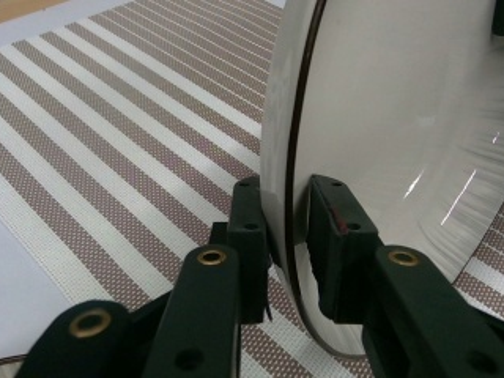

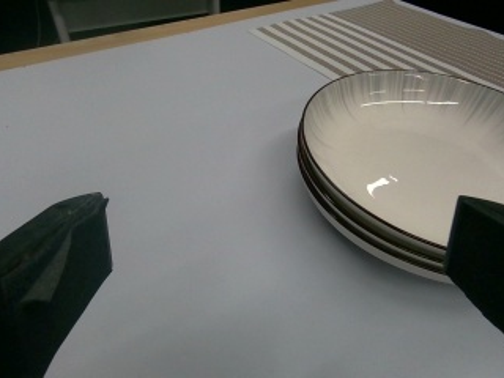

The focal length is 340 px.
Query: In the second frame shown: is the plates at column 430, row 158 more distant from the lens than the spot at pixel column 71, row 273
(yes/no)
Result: Yes.
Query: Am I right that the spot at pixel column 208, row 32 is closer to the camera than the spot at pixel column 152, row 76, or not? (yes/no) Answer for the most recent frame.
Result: No.
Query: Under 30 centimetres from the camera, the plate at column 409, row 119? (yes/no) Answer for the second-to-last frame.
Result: Yes.
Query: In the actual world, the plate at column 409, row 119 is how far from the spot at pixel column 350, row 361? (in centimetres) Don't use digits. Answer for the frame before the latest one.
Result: Eleven centimetres.
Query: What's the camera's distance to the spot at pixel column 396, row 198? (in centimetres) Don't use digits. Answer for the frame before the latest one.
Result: Seventeen centimetres.
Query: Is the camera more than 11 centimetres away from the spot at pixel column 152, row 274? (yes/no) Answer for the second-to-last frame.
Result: Yes.
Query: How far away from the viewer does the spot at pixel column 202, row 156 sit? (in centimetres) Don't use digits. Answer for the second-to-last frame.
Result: Twenty-one centimetres.
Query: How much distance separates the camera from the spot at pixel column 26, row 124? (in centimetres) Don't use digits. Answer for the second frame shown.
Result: Twenty-eight centimetres.
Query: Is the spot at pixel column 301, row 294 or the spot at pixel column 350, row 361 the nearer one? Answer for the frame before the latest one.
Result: The spot at pixel column 301, row 294.
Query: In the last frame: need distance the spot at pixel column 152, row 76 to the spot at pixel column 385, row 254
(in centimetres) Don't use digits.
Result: Twenty-nine centimetres.
